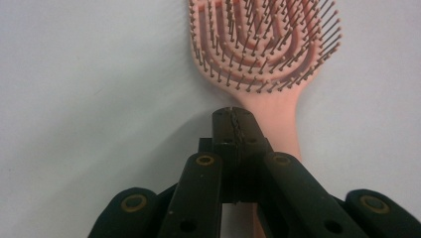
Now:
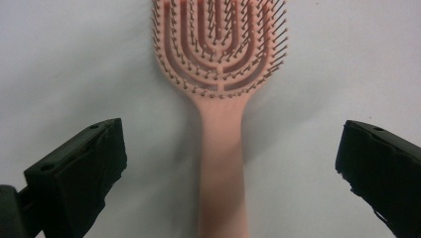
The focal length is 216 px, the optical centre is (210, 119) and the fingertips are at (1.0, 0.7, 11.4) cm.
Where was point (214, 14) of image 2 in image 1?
[253, 10]
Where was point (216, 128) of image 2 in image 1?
[269, 124]
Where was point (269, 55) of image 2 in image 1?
[316, 45]
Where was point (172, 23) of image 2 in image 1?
[208, 24]
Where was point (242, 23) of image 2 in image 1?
[283, 15]
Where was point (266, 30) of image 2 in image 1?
[309, 21]
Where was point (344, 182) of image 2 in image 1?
out of view
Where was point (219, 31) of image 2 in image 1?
[259, 25]
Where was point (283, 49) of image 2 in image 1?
[331, 37]
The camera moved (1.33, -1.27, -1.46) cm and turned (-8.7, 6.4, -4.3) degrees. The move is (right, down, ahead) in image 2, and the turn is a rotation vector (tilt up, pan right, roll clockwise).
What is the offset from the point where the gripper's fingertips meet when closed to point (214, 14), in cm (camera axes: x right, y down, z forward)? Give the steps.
Same point in image 1: (253, 10)
Lens distortion: small
Corrected for the turn = (253, 10) rotated by (8.7, -6.4, 4.3) degrees = (241, -29)
Parallax in y = -29 - 14 = -43 px
Pixels from centre = -29 - 119 = -148 px
Depth = (focal length * move down - pixels from centre * move ahead) / parallax = (216 * (-1.27) - (-148) * (-1.46)) / (-43) = (-274.32 - 216.08) / (-43) = -490.4 / (-43) = 11.4 cm
Right of the camera = (x - centre x) * depth / focal length = (214 - 210) * 11.4 / 216 = 0.2 cm
Down from the camera = (y - centre y) * depth / focal length = (14 - 119) * 11.4 / 216 = -5.5 cm
Offset = (right, down, depth) - fingertips = (0.2, -5.5, 11.4) - (1.0, 0.7, 11.4) = (-0.8, -6.2, 0.0) cm
Between the fingers? no
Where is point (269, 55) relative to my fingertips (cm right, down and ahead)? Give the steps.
Same point in image 1: (316, 45)
Lens distortion: small
Corrected for the turn = (316, 45) rotated by (8.7, -6.4, 4.3) degrees = (299, 19)
Parallax in y = 19 - 55 = -36 px
Pixels from centre = 19 - 119 = -100 px
Depth = (focal length * move down - pixels from centre * move ahead) / parallax = (216 * (-1.27) - (-100) * (-1.46)) / (-36) = (-274.32 - 146) / (-36) = -420.32 / (-36) = 11.7 cm
Right of the camera = (x - centre x) * depth / focal length = (269 - 210) * 11.7 / 216 = 3.2 cm
Down from the camera = (y - centre y) * depth / focal length = (55 - 119) * 11.7 / 216 = -3.5 cm
Offset = (right, down, depth) - fingertips = (3.2, -3.5, 11.7) - (1.0, 0.7, 11.4) = (2.2, -4.2, 0.3) cm
Between the fingers? no
